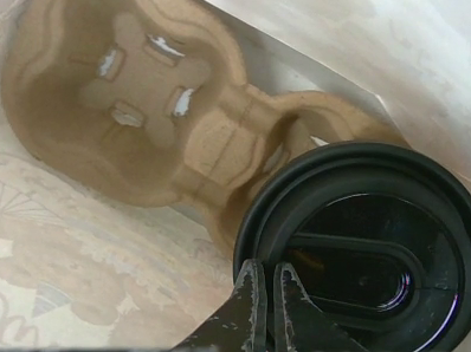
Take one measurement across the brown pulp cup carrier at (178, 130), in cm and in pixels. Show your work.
Actual size: about 9.3 cm
Edges: (132, 203), (235, 41)
Size in pixels = sqrt((235 - 132)^2 + (203 - 41)^2) = 192 px
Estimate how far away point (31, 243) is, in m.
0.17
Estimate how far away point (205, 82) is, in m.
0.24
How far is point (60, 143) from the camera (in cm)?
22.5
